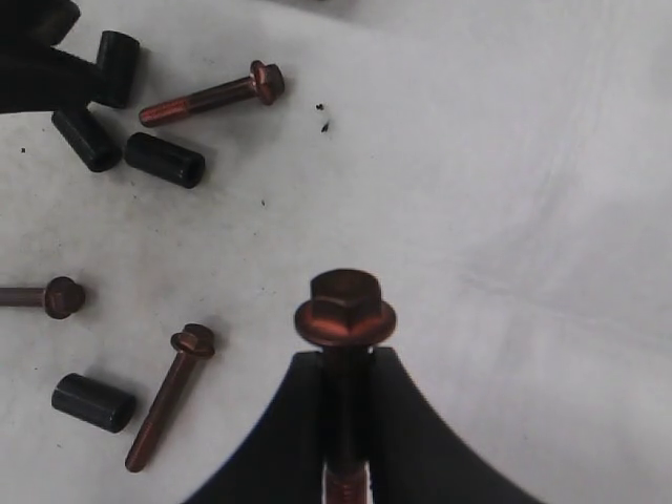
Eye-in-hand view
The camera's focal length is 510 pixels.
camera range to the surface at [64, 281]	24.6 cm
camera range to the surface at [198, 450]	23.7 cm
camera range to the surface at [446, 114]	22.1 cm
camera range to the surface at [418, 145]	22.3 cm
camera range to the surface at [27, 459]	25.5 cm
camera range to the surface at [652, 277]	20.2 cm
